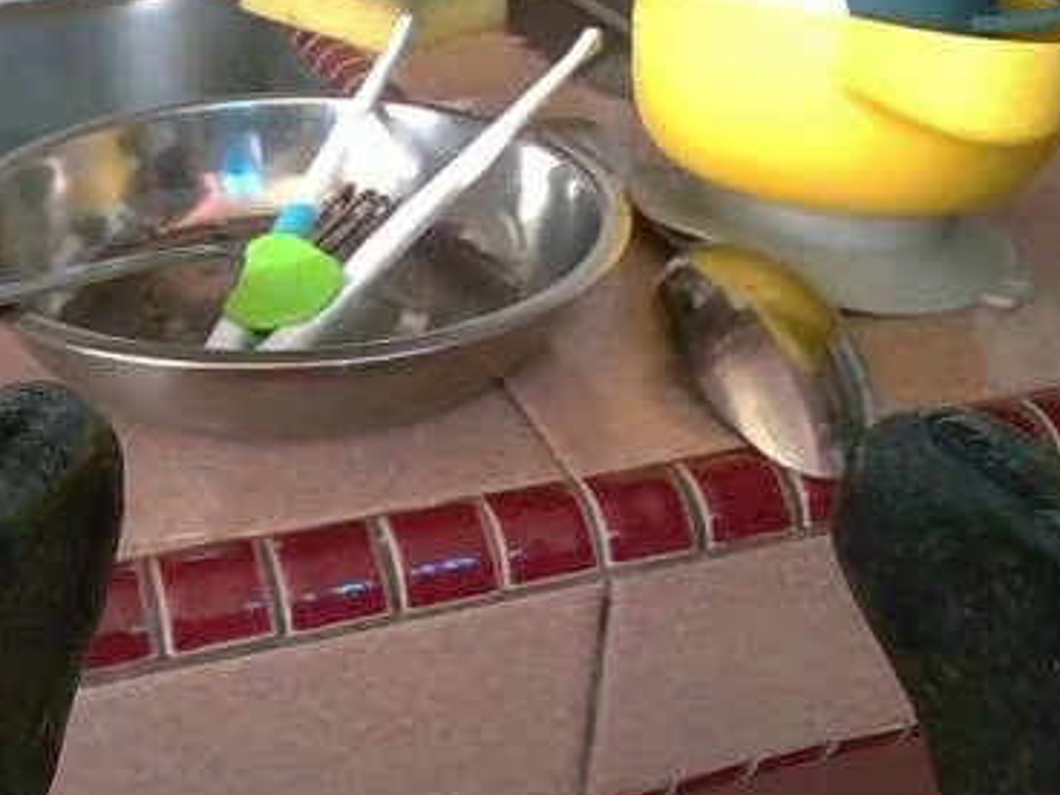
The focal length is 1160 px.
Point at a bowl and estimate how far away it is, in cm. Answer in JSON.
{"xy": [787, 105], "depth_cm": 24.8}
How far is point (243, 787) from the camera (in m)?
0.207
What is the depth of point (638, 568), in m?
0.210
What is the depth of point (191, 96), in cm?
60.2
